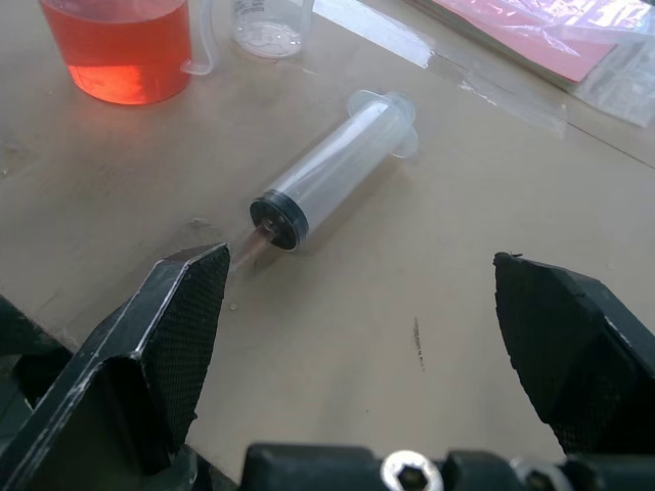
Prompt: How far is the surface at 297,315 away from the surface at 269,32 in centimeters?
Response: 23.9

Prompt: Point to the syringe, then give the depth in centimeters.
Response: 330,170, 23.6 centimeters

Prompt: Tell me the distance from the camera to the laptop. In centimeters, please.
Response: no laptop in this image

